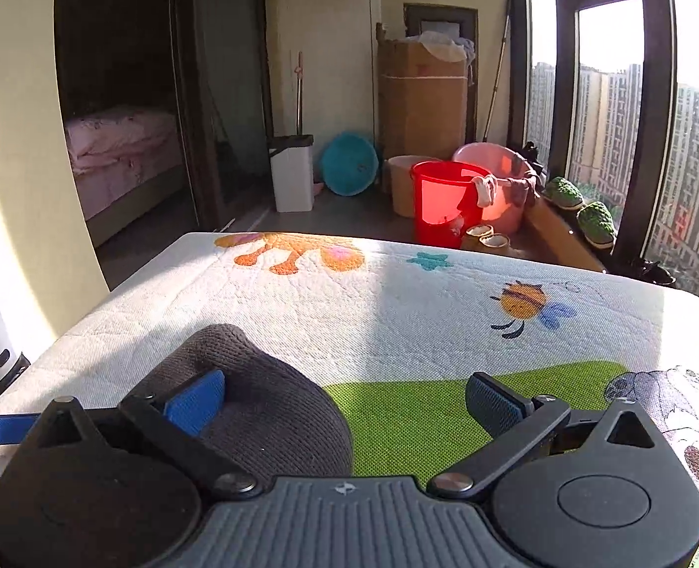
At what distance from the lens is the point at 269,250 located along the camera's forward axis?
0.38m

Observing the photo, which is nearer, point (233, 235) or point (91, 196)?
point (233, 235)

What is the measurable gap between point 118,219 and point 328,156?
1207mm

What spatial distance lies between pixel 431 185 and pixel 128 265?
50.52 inches

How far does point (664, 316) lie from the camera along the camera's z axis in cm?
23.9

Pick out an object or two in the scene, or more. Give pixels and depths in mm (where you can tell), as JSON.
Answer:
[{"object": "pink basin", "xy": [500, 173]}, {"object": "mat", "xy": [416, 297], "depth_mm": 292}, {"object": "red bucket", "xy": [438, 196], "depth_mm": 1330}, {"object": "teal ball", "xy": [349, 163], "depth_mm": 2012}, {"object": "white bin", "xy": [292, 173], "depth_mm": 1783}, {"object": "large window", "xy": [633, 99]}]

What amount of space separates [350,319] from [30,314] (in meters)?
0.73

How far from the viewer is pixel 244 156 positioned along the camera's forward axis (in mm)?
2020

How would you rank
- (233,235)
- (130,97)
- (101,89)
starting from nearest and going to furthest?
(233,235), (101,89), (130,97)

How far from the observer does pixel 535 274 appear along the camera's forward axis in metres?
0.31

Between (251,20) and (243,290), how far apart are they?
214.4 centimetres

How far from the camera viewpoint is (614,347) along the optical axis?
0.698ft

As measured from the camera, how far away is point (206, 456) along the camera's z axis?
63mm

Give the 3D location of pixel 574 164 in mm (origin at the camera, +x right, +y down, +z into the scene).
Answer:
(955, -511, 1309)

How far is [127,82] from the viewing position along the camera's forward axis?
1299 mm

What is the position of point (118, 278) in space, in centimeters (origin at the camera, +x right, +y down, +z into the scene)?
(-94.0, -2.7, 130.1)

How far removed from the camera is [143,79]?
132.5cm

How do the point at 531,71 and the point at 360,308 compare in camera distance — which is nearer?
the point at 360,308
